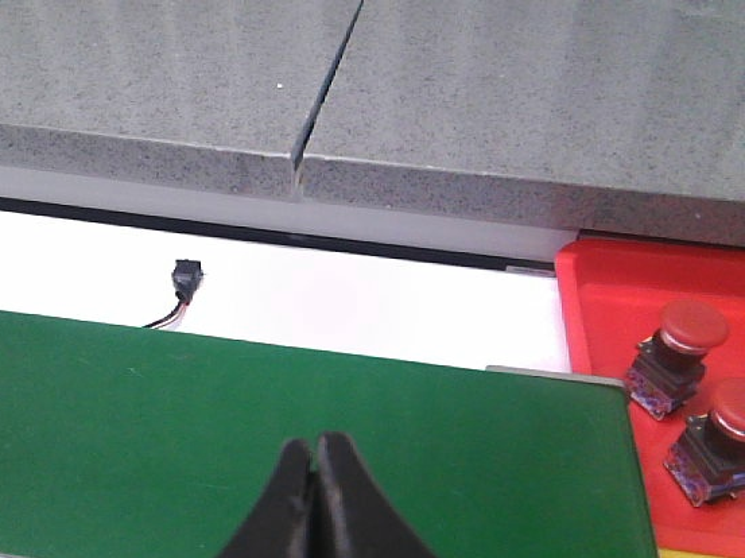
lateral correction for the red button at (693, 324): right
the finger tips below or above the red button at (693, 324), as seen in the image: below
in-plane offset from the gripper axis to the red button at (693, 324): 0.22 meters right, 0.08 meters down
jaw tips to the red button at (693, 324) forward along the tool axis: 0.27 meters
